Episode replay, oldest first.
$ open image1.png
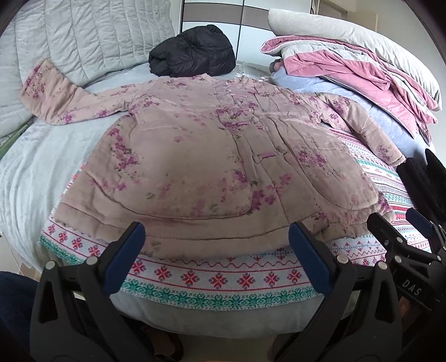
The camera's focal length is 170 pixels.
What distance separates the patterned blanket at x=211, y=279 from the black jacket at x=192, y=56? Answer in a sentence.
From the patterned blanket at x=211, y=279 to the black jacket at x=192, y=56 it is 76 centimetres.
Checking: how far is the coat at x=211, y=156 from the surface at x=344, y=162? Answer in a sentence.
As the crow flies, the coat at x=211, y=156 to the surface at x=344, y=162 is 26 centimetres.
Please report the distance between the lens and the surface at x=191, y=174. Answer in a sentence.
The surface at x=191, y=174 is at a depth of 22 centimetres.
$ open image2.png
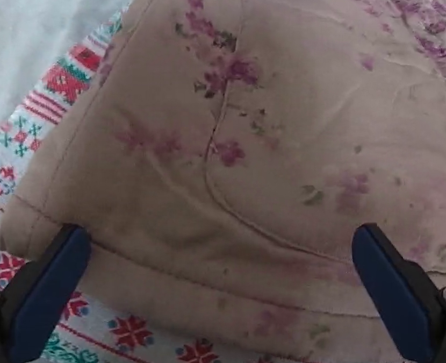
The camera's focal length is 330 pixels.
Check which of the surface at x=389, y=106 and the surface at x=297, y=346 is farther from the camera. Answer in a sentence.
From the camera's viewpoint, the farther of the surface at x=389, y=106 and the surface at x=297, y=346 is the surface at x=389, y=106.
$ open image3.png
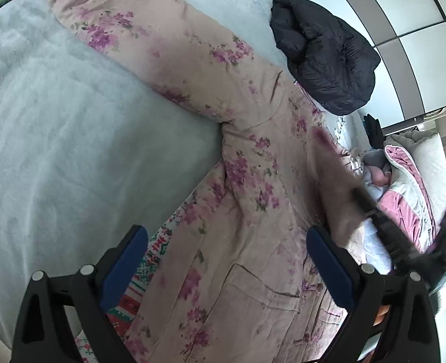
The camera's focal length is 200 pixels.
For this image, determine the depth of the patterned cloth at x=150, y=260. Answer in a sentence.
In camera coordinates, the patterned cloth at x=150, y=260 has a depth of 17 centimetres.
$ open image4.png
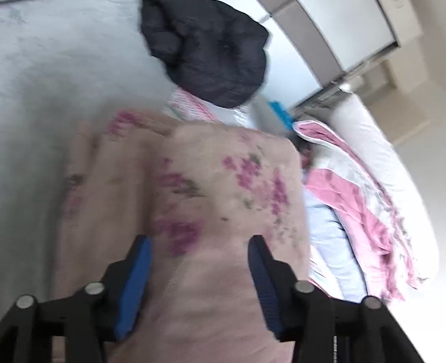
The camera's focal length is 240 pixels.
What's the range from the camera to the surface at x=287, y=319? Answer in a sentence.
In camera coordinates, the surface at x=287, y=319 has a depth of 7 centimetres.
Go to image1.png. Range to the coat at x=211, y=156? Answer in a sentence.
Along the camera's viewing axis, the coat at x=211, y=156 is 24 centimetres out.
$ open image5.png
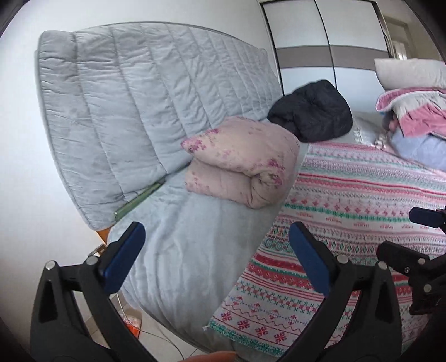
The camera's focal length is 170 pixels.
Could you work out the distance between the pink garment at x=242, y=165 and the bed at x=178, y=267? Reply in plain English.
Straight-line distance, the pink garment at x=242, y=165 to the bed at x=178, y=267: 23 centimetres.
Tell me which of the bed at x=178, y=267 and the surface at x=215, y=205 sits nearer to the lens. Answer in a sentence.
The bed at x=178, y=267 and the surface at x=215, y=205 differ in depth, and the closer of them is the bed at x=178, y=267.
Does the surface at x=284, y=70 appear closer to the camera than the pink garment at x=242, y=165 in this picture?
No
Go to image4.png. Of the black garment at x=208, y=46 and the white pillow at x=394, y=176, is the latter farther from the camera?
Yes
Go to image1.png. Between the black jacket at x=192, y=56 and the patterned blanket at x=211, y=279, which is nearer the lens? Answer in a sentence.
Of the two, the patterned blanket at x=211, y=279 and the black jacket at x=192, y=56, the one nearest the camera is the patterned blanket.
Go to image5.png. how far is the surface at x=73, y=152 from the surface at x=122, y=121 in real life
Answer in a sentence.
The estimated distance from the surface at x=73, y=152 to the surface at x=122, y=121 is 15 centimetres.
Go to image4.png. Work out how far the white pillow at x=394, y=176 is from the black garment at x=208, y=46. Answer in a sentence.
The distance of the white pillow at x=394, y=176 from the black garment at x=208, y=46 is about 70 centimetres.
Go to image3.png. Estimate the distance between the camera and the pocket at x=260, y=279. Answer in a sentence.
As far as I can tell, the pocket at x=260, y=279 is 21 centimetres from the camera.
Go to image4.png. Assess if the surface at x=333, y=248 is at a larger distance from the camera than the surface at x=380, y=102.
No
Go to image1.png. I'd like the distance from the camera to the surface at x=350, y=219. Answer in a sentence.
The surface at x=350, y=219 sits 17 centimetres from the camera.
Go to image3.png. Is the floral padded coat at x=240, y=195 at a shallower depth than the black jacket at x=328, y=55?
Yes
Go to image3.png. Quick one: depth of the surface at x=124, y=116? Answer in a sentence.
Seen from the camera, the surface at x=124, y=116 lies at a depth of 18 centimetres.
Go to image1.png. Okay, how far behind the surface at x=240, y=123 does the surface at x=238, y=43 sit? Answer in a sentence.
From the viewpoint, the surface at x=238, y=43 is farther than the surface at x=240, y=123 by approximately 134 centimetres.
